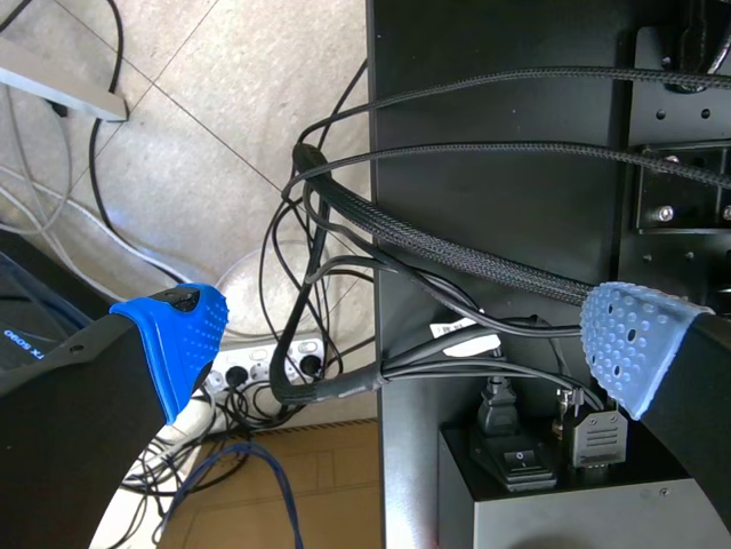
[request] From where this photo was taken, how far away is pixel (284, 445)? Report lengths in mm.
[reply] It's roughly 789 mm from the lens.
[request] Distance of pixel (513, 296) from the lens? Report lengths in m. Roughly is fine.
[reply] About 0.31 m.
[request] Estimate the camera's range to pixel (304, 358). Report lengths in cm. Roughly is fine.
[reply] It's roughly 77 cm from the lens.
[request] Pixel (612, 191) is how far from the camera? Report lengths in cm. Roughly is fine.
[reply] Depth: 29 cm.
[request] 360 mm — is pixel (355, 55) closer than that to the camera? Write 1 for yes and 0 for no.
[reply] 0
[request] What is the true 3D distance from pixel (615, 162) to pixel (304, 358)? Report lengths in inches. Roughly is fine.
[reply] Around 23 in.
